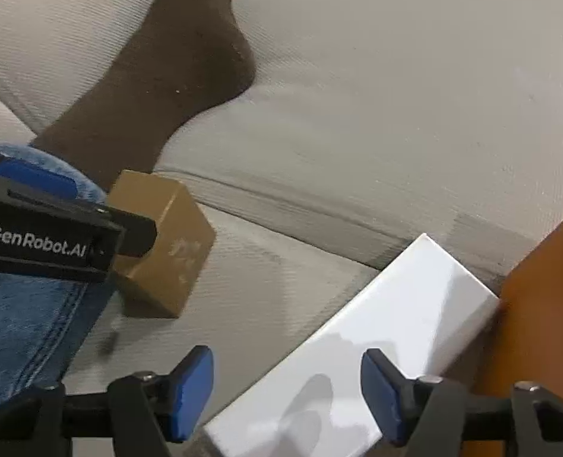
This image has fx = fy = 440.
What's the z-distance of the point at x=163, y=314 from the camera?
Somewhere near 25.6 cm.
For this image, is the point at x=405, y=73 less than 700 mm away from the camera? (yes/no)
yes
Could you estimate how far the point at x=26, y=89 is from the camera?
It's about 28.9 cm away.
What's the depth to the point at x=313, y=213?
It's roughly 27.7 cm from the lens.
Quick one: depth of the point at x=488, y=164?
27.8 cm.
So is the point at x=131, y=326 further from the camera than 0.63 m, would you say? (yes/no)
no
